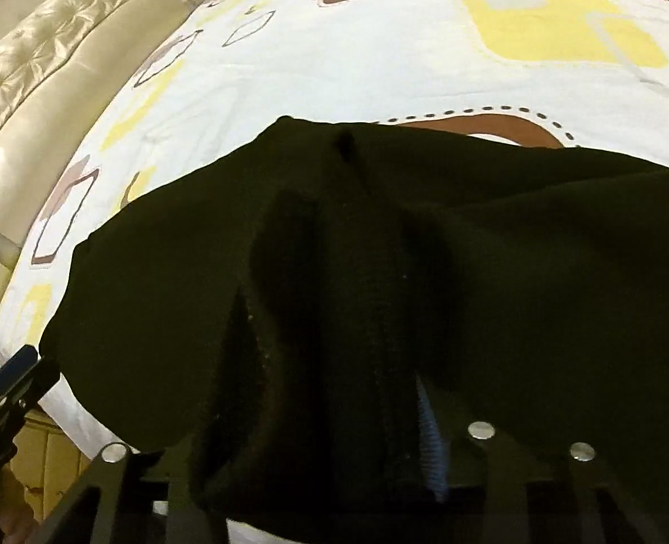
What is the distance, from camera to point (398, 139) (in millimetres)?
168

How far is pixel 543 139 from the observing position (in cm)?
16.4

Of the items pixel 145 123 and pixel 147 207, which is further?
pixel 145 123

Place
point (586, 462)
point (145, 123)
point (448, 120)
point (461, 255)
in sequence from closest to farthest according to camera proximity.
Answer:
point (586, 462) < point (461, 255) < point (448, 120) < point (145, 123)

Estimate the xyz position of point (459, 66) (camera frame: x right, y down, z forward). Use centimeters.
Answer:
(9.5, -16.0, 22.1)

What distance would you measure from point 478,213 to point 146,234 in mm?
236

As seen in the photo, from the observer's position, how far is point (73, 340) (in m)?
0.24

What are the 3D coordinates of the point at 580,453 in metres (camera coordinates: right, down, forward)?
(0.056, 0.042, 0.056)

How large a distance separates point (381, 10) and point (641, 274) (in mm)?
405

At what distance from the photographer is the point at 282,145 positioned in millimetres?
213

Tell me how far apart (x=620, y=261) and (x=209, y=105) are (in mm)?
456

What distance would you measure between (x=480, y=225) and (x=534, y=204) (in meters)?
0.03

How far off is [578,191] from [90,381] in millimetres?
325

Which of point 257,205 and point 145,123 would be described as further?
point 145,123

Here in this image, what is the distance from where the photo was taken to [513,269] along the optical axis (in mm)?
113

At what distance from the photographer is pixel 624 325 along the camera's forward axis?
88 mm

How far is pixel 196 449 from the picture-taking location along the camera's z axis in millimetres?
70

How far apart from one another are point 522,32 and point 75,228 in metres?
0.66

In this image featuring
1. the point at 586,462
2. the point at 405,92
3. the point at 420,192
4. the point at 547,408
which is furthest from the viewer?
the point at 405,92

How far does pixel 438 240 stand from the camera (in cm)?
13.0

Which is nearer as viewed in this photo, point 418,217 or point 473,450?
point 473,450

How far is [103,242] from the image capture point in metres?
0.27

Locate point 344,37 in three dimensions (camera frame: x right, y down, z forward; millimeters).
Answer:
(9, -265, 325)
